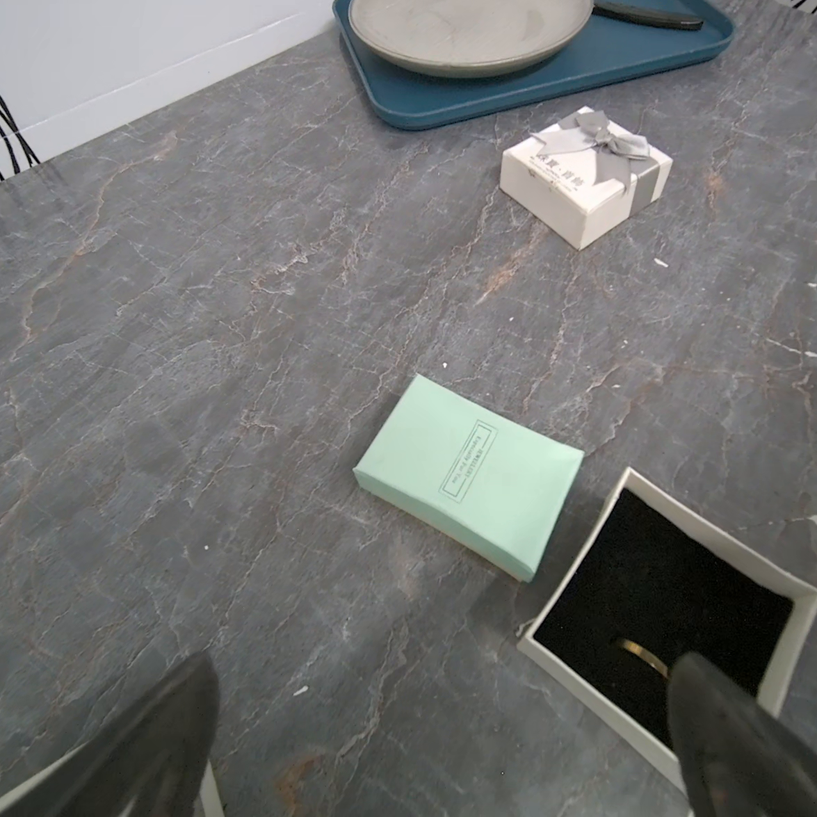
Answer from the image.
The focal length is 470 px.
Question: From the wrist camera, does the grey bow show up left or right of the gripper?
Answer: Right

Question: Is the blue tray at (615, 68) positioned less than 30 centimetres from the arm's fingertips?
Answer: No

Question: Homework: in the wrist camera image, how far above or below the gripper axis is the grey bow?
Answer: Up by 9.1 centimetres

